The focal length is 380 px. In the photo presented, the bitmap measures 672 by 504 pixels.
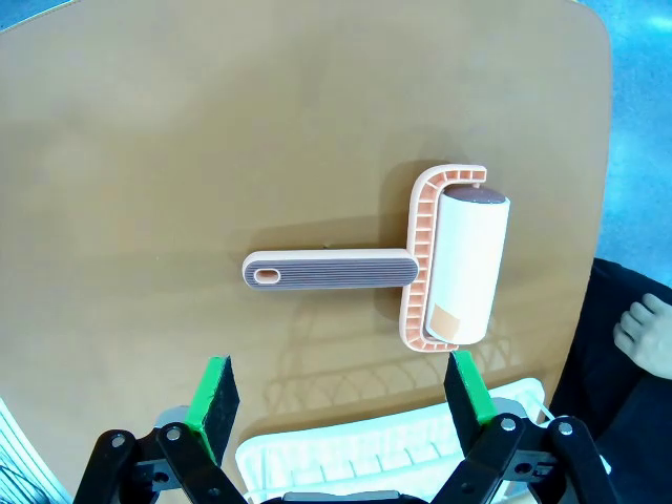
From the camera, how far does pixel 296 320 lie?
0.274 meters

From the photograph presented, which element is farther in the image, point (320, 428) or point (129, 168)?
point (320, 428)

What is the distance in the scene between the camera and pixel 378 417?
32.0 cm

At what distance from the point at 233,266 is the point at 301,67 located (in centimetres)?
13.6

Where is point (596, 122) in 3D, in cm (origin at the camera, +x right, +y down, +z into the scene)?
(22.3, -11.6, 25.7)

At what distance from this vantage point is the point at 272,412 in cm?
30.3

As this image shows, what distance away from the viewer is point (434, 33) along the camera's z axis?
0.214 m

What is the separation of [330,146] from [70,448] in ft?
1.255

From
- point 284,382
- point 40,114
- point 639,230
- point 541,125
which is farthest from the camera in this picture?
point 639,230

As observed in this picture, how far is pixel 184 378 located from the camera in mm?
277

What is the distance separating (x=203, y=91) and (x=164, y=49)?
38 mm

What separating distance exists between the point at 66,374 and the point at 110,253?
5.10 inches

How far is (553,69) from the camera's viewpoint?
23.4 centimetres

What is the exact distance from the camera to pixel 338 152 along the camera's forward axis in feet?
0.769

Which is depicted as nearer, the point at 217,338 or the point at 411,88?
the point at 411,88

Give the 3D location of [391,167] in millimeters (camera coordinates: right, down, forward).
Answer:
(37, -59, 244)

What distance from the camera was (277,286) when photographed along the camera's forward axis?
0.242 m

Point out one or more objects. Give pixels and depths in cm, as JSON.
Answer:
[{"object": "roller", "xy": [462, 264], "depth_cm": 22.8}, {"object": "table", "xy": [211, 138], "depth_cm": 21.7}]
